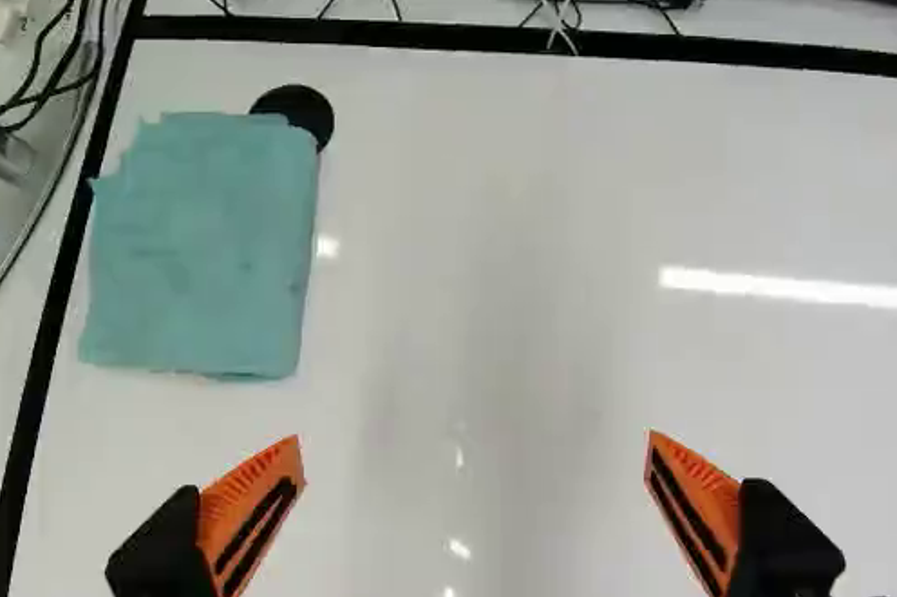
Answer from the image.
xyz of the black disc relative to the camera, in mm, axes x right, y up, z forward.
(-162, 239, 432)
